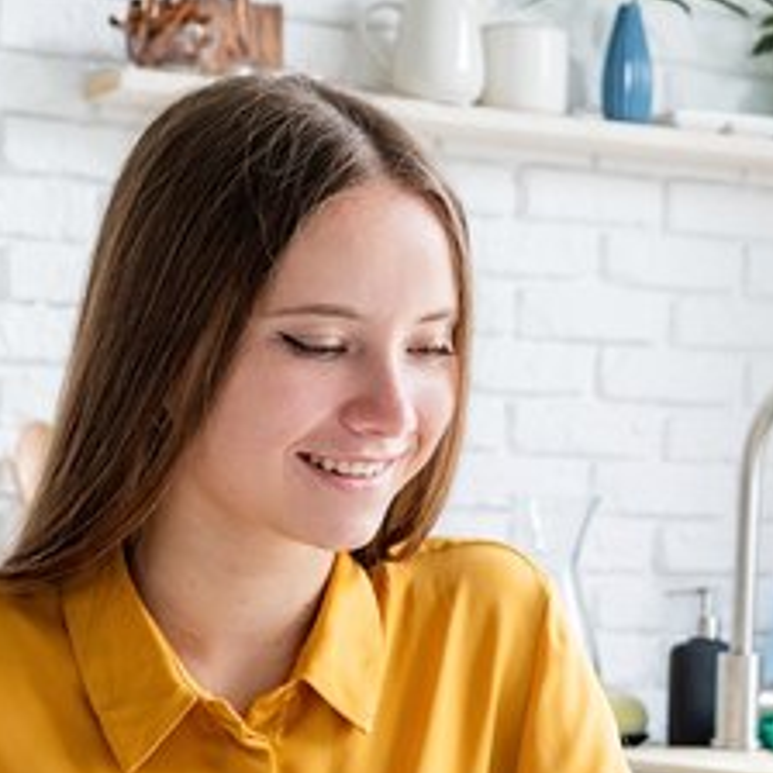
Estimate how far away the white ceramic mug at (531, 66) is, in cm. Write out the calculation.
Edges: (524, 18), (524, 114)
Physical size ≈ 12.3 cm
Size in the image = 114 - 18 = 96 px
Focal length ≈ 2670 px
Depth = focal length * physical size / size in the image = 2670 * 12.3 / 96 = 342.1 cm
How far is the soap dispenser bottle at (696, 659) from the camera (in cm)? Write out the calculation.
Edges: (706, 589), (684, 748)
Physical size ≈ 20.5 cm
Size in the image = sqrt((706 - 684)^2 + (748 - 589)^2) = 161 px
Depth = focal length * physical size / size in the image = 2670 * 20.5 / 161 = 340.0 cm
